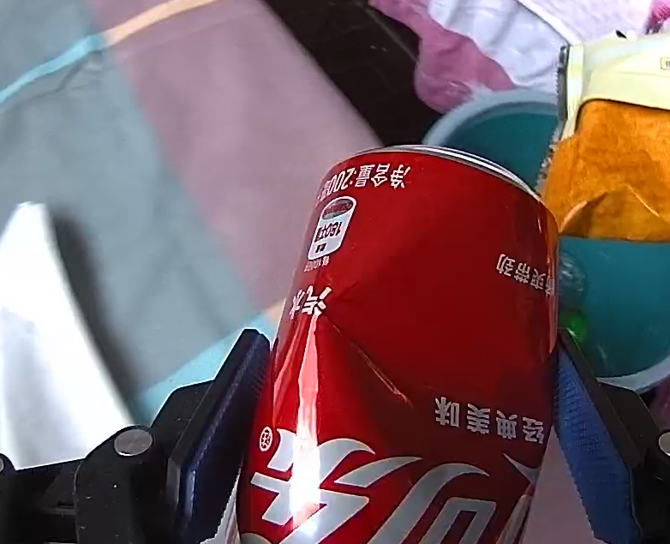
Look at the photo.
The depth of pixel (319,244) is 9.8 centimeters.
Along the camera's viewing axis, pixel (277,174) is 25.1 centimeters out.
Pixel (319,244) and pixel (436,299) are 2.5 centimeters apart.
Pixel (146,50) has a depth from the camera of 27.9 centimeters.
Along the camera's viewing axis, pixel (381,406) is 8.0 centimeters out.
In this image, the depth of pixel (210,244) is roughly 23.3 centimeters.
